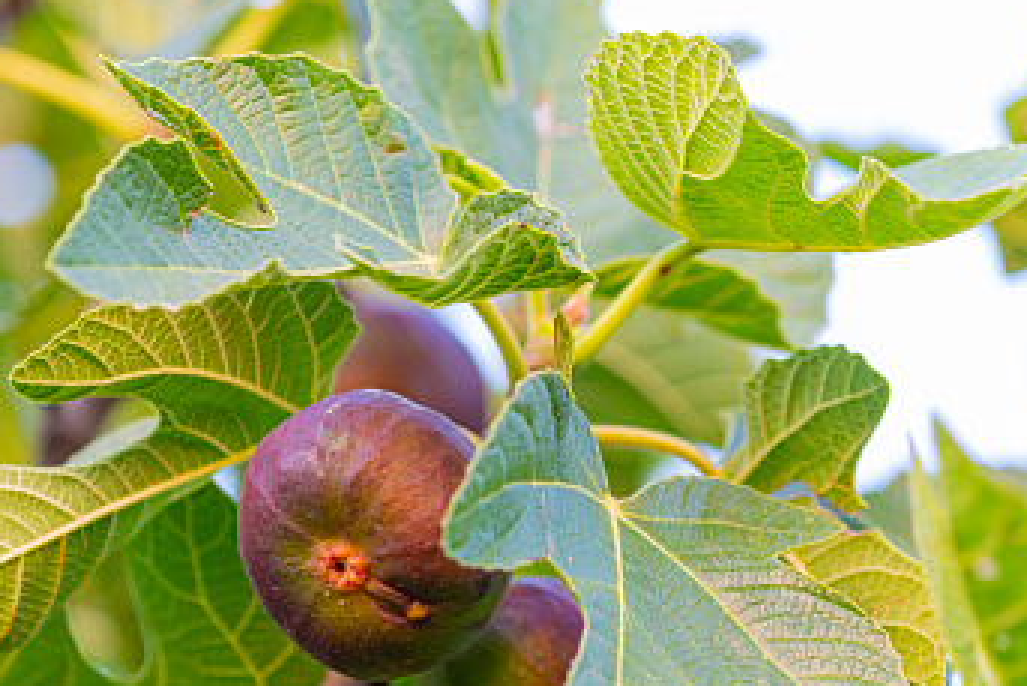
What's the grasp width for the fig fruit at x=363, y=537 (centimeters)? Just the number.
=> 4.5
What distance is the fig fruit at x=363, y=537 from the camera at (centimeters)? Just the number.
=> 36.8
